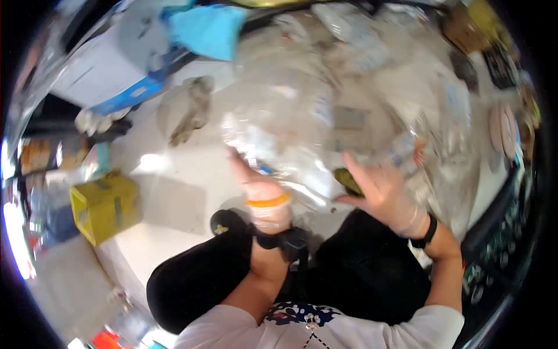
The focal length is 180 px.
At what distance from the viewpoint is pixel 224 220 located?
20.71 inches

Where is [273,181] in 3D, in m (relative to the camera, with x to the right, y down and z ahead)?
(-0.001, 0.014, 0.227)

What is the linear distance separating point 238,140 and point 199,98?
442 mm

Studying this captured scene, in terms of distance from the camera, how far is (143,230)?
0.621m

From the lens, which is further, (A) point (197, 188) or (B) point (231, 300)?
(A) point (197, 188)

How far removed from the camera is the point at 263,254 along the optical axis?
0.278 m

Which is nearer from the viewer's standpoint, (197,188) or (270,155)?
(270,155)

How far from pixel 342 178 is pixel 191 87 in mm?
600

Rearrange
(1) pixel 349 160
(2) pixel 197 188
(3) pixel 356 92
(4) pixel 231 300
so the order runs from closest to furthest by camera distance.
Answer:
(1) pixel 349 160
(4) pixel 231 300
(3) pixel 356 92
(2) pixel 197 188

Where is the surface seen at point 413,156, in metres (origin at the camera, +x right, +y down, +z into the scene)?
(0.429, -0.042, 0.423)

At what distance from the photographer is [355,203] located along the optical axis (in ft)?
0.782

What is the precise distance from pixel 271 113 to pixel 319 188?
0.119 meters

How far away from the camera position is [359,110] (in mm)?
473

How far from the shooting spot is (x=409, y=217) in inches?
8.38

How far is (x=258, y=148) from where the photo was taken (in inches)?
8.89

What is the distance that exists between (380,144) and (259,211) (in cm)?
41.6

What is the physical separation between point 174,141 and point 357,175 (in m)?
0.611

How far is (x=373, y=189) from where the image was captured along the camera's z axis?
0.669ft

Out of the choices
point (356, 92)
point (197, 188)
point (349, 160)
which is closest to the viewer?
point (349, 160)

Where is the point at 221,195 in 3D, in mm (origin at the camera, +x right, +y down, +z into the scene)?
(-185, 88, 604)

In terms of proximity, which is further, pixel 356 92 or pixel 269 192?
pixel 356 92

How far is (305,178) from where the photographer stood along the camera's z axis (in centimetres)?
22.6

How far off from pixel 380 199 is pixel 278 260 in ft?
0.642
